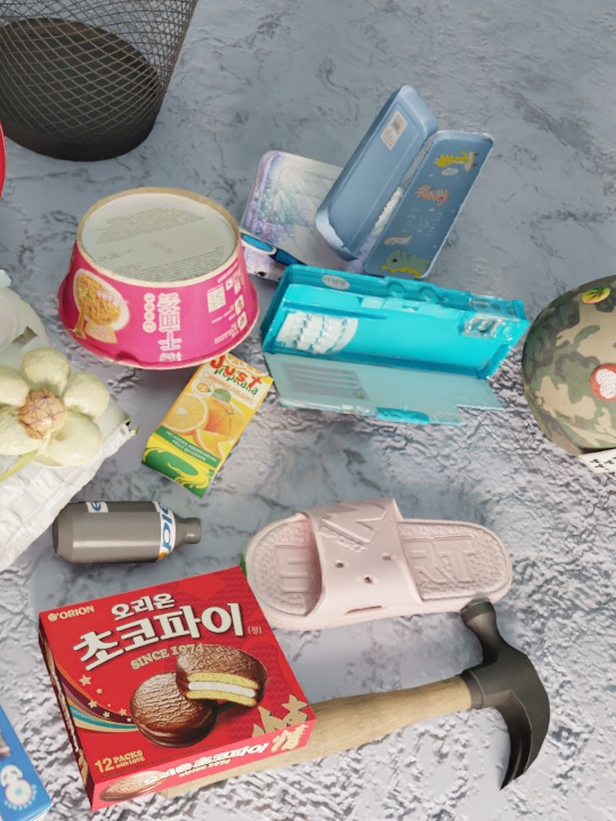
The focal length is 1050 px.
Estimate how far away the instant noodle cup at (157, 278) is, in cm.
89.6
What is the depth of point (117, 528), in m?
0.765
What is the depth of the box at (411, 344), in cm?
92.2
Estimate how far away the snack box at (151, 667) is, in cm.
71.9
